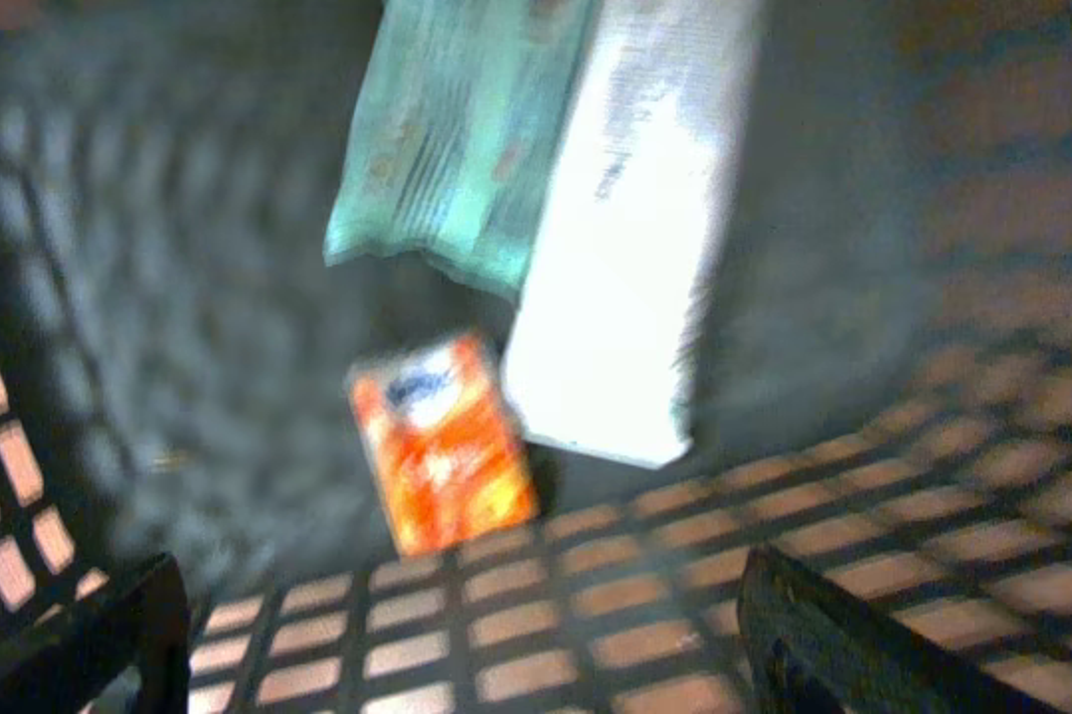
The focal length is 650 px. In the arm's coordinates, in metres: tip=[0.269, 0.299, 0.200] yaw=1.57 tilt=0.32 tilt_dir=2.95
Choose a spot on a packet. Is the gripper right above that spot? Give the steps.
Packet: at (440, 444)
Spot straight below the gripper: (441, 397)
Gap right in the picture ~ 0.000 m
Gap up in the picture ~ -0.017 m
Picture right, in the arm's axes = (cos(yaw), sin(yaw)) = (cos(1.57), sin(1.57)) = (0.001, 1.000)
Picture up, in the arm's axes = (-sin(yaw), cos(yaw)) = (-1.000, 0.001)
Move = gap right * picture right + gap up * picture up = 0.000 * (0.001, 1.000) + (-0.017) * (-1.000, 0.001) = (0.017, 0.000) m
Target = tip + move = (0.269, 0.299) + (0.017, 0.000) = (0.286, 0.299) m
Length of the move = sqrt(0.017**2 + 0.000**2) = 0.017 m
Lined up (within 0.02 m)? 0.017 < 0.02, so yes
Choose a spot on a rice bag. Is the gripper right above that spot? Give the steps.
Rice bag: at (472, 68)
Spot straight below the gripper: (441, 397)
Gap right in the picture ~ 0.010 m
Gap up in the picture ~ 0.111 m
Picture right, in the arm's axes = (cos(yaw), sin(yaw)) = (cos(1.57), sin(1.57)) = (0.001, 1.000)
Picture up, in the arm's axes = (-sin(yaw), cos(yaw)) = (-1.000, 0.001)
Move = gap right * picture right + gap up * picture up = 0.010 * (0.001, 1.000) + 0.111 * (-1.000, 0.001) = (-0.111, 0.010) m
Target = tip + move = (0.269, 0.299) + (-0.111, 0.010) = (0.158, 0.309) m
Length of the move = sqrt((-0.111)**2 + 0.010**2) = 0.111 m
Lined up (within 0.02 m)? 0.111 >= 0.02, so no
